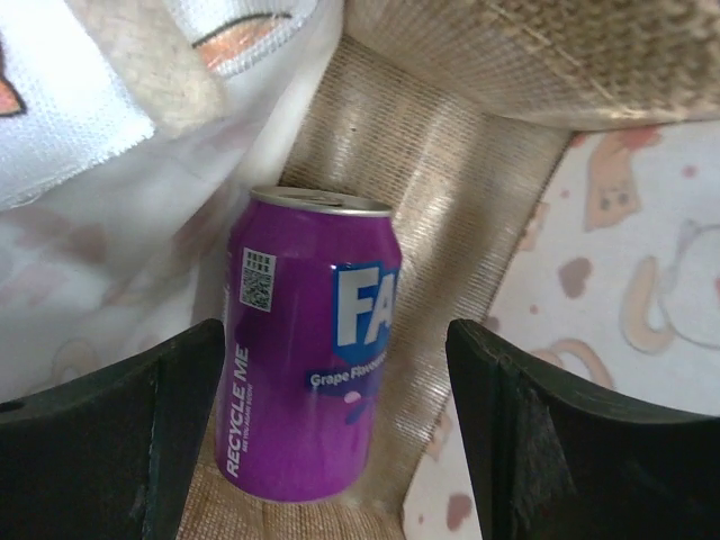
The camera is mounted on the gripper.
Input: Find the distance between pixel x=624, y=452 and the camera. Report lengths in cm.
Output: 5.4
Input: Tell me how far into the scene the beverage sits, measured from the camera. Report lengths in cm.
Output: 13.8
